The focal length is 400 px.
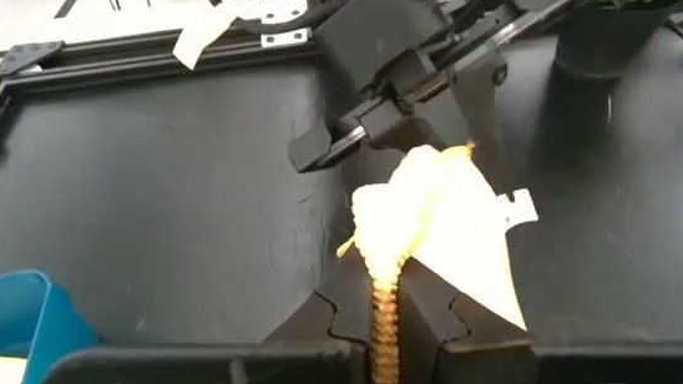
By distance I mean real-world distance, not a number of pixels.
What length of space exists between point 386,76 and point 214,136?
0.710 ft

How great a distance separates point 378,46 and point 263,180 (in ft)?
0.579

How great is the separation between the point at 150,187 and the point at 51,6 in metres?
3.008

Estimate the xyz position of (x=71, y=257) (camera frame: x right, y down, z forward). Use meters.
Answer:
(-0.204, 0.050, 0.301)

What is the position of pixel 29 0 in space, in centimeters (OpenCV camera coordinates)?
(-205.1, -125.7, 260.2)

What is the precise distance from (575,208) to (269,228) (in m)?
0.226

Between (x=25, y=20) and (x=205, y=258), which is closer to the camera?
(x=205, y=258)

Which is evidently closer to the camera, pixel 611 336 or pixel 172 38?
pixel 611 336

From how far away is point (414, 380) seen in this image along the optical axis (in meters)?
0.073

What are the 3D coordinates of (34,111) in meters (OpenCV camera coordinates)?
(-0.324, -0.085, 0.418)

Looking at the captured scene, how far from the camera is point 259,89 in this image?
0.413 metres

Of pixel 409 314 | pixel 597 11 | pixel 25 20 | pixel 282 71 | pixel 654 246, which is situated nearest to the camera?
pixel 409 314

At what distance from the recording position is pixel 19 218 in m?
0.328

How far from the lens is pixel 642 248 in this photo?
0.889 ft

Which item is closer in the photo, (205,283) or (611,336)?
(611,336)

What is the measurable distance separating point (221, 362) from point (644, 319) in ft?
0.950

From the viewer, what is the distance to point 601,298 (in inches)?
9.92

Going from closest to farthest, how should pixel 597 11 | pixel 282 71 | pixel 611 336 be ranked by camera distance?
pixel 611 336, pixel 597 11, pixel 282 71

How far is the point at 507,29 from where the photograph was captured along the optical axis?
0.697 ft

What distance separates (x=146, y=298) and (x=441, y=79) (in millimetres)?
238

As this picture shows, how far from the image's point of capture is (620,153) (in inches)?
12.77

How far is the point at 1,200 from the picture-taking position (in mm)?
343

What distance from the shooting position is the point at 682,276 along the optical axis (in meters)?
0.257
